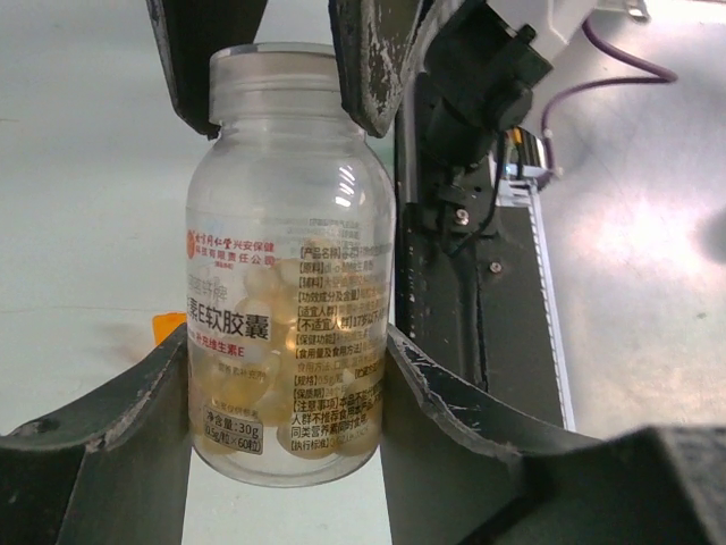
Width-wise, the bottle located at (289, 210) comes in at 46 millimetres.
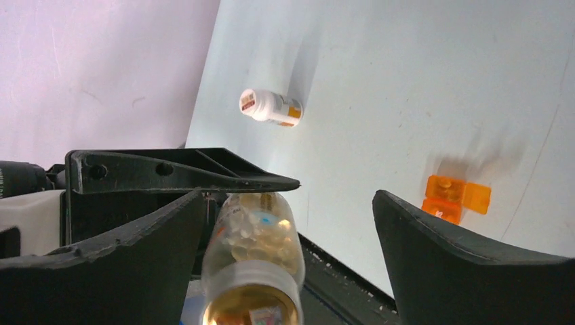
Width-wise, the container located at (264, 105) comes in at 45 millimetres.
